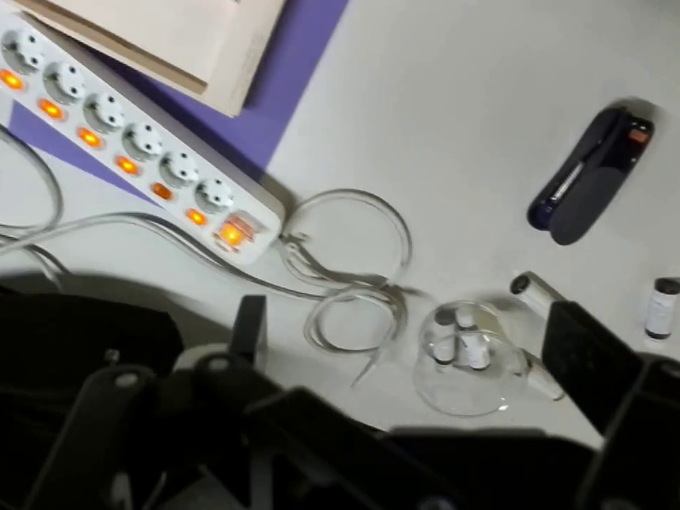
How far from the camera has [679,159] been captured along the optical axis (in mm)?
512

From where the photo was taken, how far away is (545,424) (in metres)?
0.686

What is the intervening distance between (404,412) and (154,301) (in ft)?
1.154

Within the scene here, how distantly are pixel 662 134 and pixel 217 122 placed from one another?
423 mm

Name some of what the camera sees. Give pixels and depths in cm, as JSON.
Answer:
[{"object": "stapler", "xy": [593, 173], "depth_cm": 46.7}]

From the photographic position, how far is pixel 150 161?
0.506 metres

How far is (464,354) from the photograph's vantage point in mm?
620

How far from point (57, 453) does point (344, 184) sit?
0.470m

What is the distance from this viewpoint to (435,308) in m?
0.606

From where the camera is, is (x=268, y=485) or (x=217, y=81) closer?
(x=268, y=485)

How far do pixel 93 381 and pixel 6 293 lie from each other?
0.638 metres

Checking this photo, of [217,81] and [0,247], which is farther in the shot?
[0,247]

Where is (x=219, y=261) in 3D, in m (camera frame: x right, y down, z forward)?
(-0.138, 0.008, 0.588)

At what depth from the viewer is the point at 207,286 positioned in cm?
60.6

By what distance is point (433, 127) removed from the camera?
507 mm

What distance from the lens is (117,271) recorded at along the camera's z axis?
60.3 centimetres

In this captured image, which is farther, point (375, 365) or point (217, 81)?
point (375, 365)

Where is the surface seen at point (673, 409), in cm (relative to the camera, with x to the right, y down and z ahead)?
(6.0, 2.8, 9.7)
